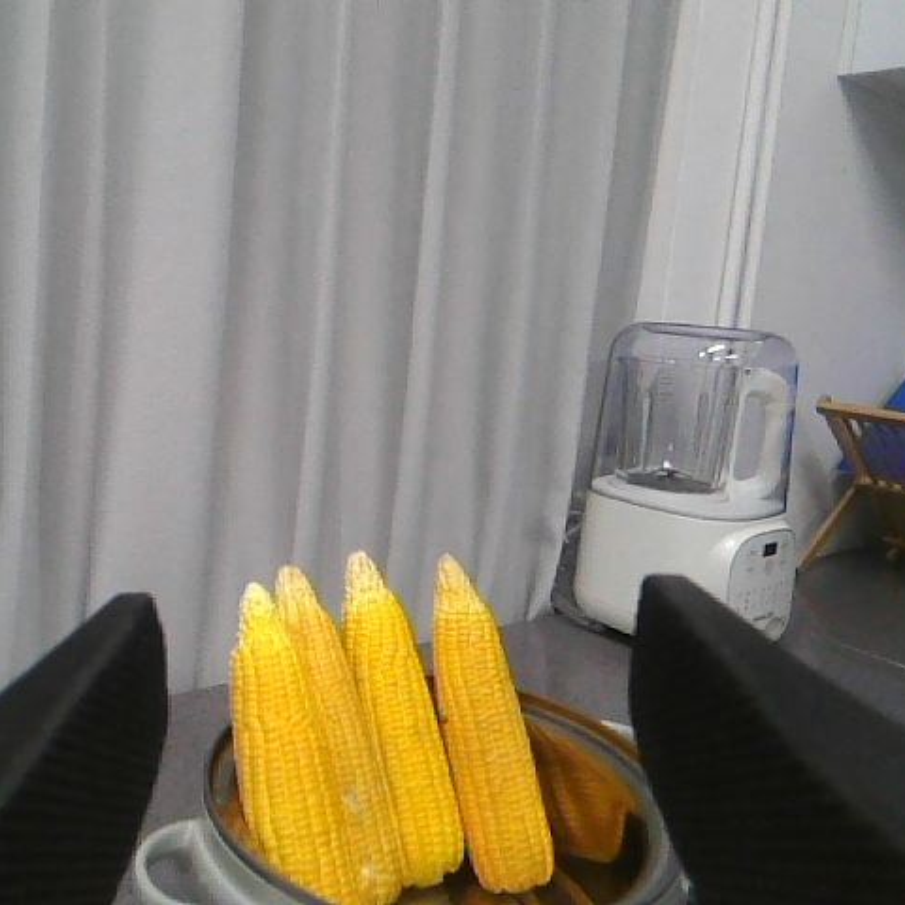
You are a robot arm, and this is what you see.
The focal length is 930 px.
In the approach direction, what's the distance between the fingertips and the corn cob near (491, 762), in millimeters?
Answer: 306 millimetres more.
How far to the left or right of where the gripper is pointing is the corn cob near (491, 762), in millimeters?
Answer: Roughly 60 millimetres right for the corn cob near (491, 762).
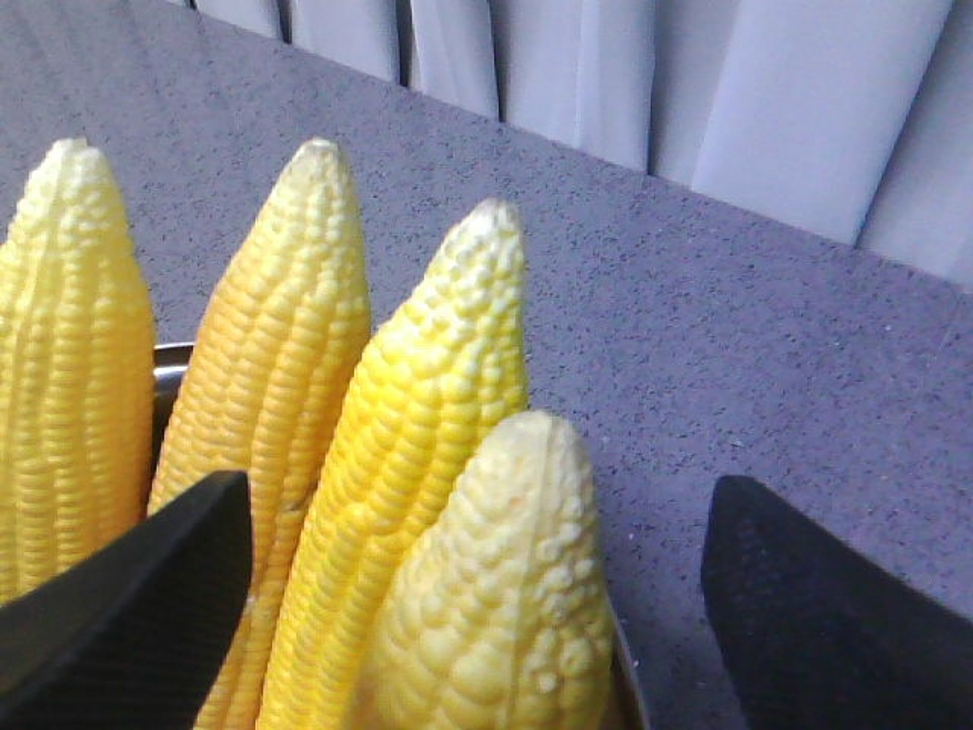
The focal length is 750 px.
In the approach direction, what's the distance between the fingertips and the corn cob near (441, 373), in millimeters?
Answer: 33 millimetres more.
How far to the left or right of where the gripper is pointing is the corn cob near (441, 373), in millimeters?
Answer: Roughly 8 millimetres left for the corn cob near (441, 373).
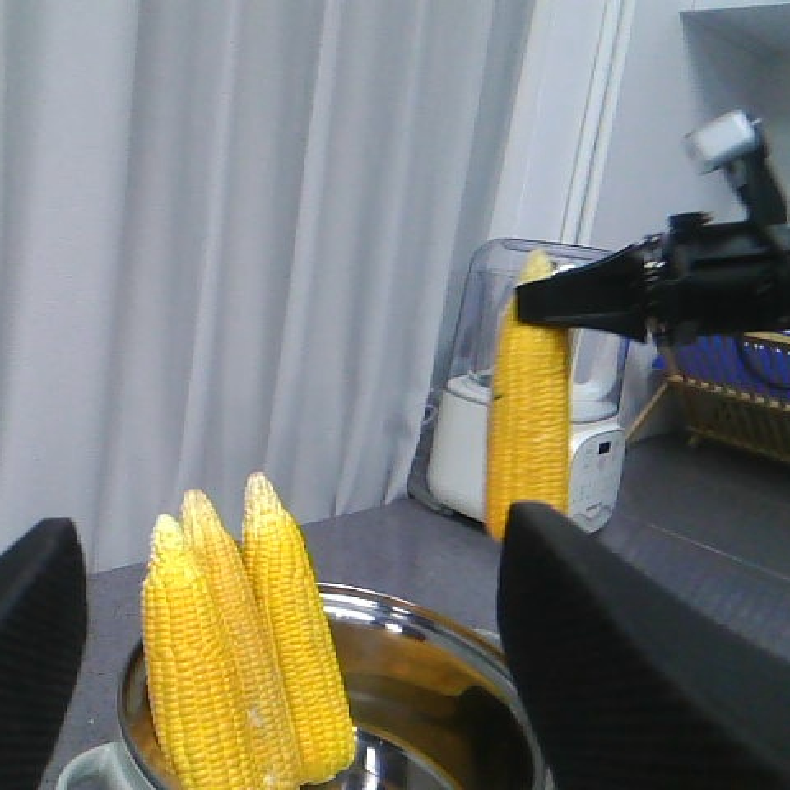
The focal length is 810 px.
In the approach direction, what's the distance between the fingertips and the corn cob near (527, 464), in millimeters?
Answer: 300 millimetres more.
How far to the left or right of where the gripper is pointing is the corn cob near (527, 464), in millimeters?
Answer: Roughly 140 millimetres right for the corn cob near (527, 464).
